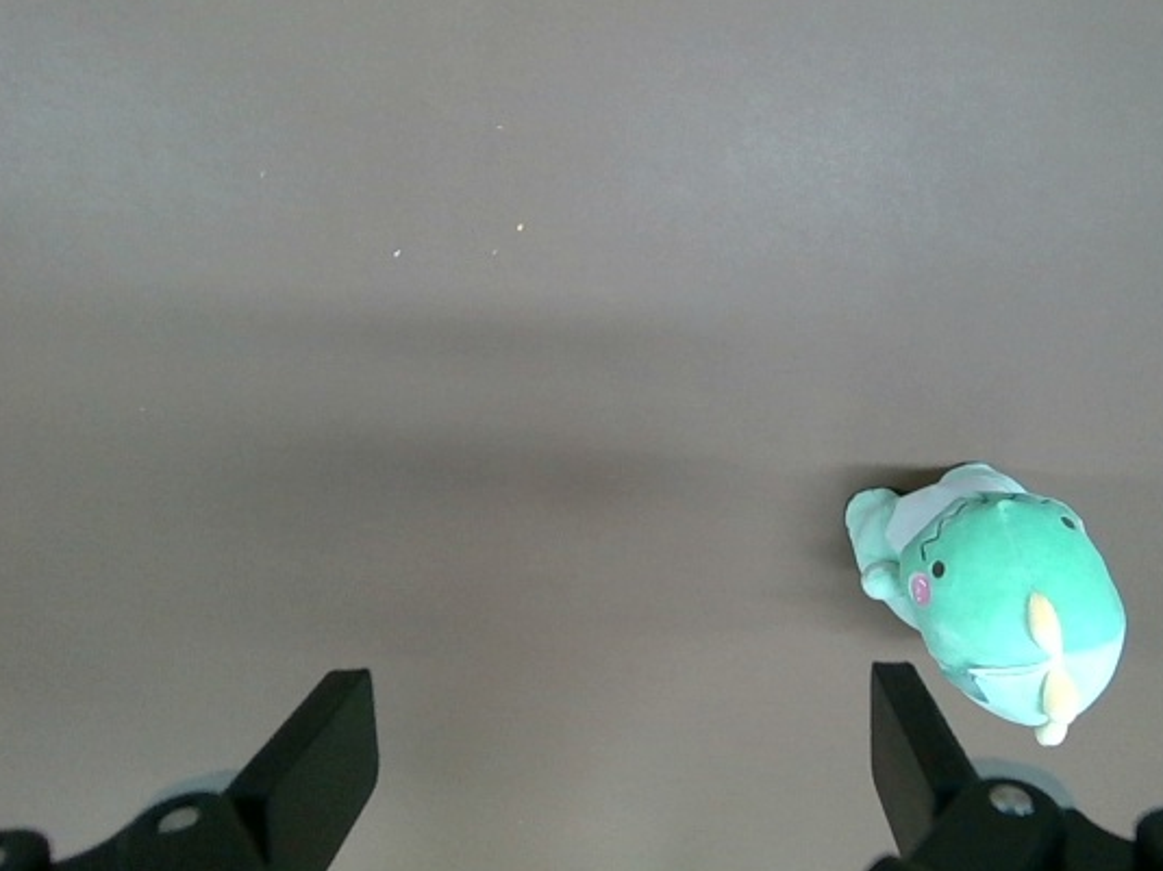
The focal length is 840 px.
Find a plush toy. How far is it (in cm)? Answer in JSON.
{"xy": [985, 565], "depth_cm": 39.6}
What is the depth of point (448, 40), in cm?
52.0
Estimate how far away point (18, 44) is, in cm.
52.5
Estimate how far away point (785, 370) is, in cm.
55.1
